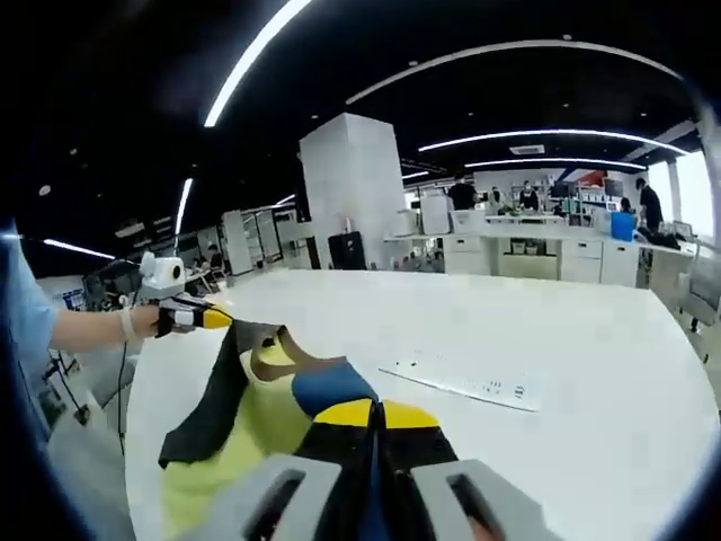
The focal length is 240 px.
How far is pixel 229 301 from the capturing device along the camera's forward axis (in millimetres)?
1164

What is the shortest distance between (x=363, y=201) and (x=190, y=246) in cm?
511.5

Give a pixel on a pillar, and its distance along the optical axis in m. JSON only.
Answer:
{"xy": [355, 186], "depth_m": 2.760}

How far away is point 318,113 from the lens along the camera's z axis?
2543mm

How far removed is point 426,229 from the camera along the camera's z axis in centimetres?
238.0

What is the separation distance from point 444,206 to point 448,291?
1.74 m

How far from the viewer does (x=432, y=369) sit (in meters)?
0.39

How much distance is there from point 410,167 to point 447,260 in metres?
3.84

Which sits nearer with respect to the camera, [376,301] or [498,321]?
[498,321]

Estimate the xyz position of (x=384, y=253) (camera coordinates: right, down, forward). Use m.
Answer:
(0.167, -0.459, 3.030)

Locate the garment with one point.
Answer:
(242, 423)

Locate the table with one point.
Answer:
(586, 338)

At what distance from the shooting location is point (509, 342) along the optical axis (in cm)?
40.8

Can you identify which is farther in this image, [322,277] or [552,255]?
[552,255]

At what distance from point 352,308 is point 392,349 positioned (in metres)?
0.29

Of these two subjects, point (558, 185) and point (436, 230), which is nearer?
point (436, 230)

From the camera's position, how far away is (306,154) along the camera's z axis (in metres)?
3.12

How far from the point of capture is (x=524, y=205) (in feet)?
14.33

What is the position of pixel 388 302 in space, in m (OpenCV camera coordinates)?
(0.051, 0.043, 0.737)

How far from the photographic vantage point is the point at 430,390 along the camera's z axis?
0.34 metres
